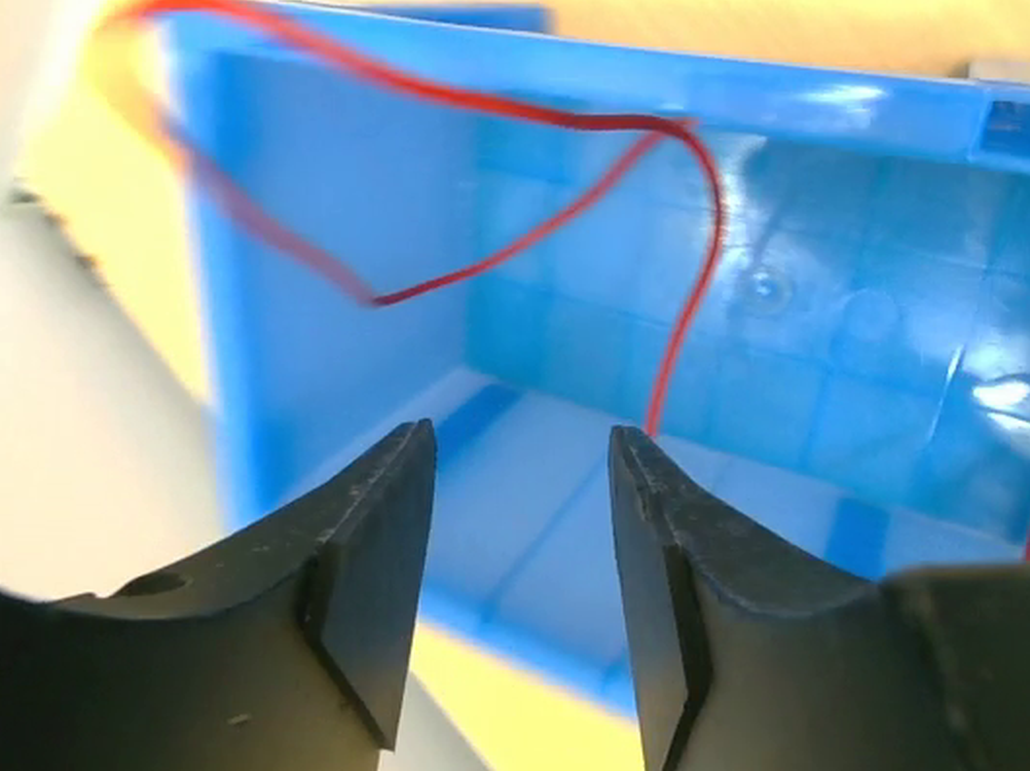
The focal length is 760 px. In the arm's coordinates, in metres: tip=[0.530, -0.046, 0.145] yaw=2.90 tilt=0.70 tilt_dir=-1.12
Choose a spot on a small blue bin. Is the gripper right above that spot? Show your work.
Small blue bin: at (795, 82)
Spot straight below the gripper: (703, 287)
Error right in the picture ≈ 0.045 m
Error up in the picture ≈ 0.067 m
Picture right, in the arm's axes = (cos(yaw), sin(yaw)) = (cos(2.90), sin(2.90)) = (-0.971, 0.239)
Picture up, in the arm's axes = (-sin(yaw), cos(yaw)) = (-0.239, -0.971)
Move = error right * picture right + error up * picture up = 0.045 * (-0.971, 0.239) + 0.067 * (-0.239, -0.971) = (-0.060, -0.054) m
Goal = tip + move = (0.530, -0.046) + (-0.060, -0.054) = (0.470, -0.100) m
Length of the move = sqrt((-0.060)^2 + (-0.054)^2) = 0.081 m
Lined up (within 0.02 m)? 0.081 >= 0.02, so no
